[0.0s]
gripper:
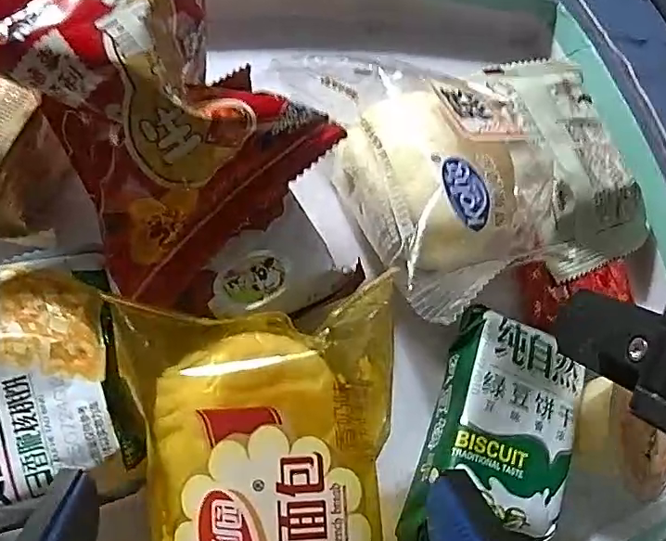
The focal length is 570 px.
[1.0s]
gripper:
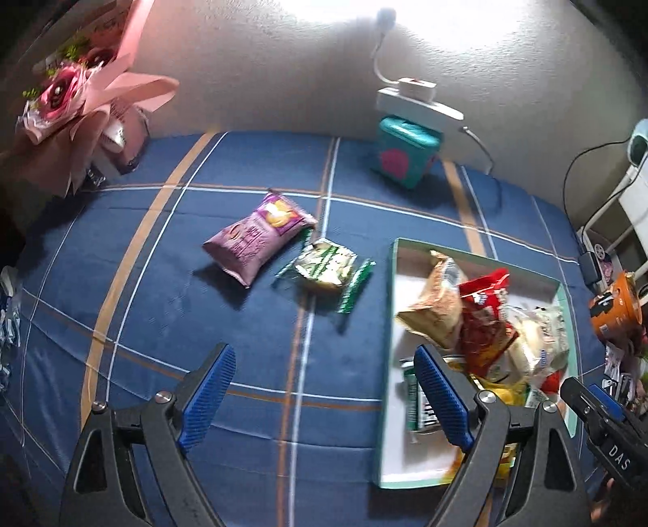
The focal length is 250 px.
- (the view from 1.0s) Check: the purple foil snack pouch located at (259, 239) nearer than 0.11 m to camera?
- nope
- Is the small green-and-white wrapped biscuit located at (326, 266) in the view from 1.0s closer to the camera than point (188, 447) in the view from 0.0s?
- nope
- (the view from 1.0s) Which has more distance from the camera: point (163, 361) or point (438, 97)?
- point (438, 97)
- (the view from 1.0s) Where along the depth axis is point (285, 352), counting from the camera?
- roughly 0.211 m
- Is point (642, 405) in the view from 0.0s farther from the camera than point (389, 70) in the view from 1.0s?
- nope
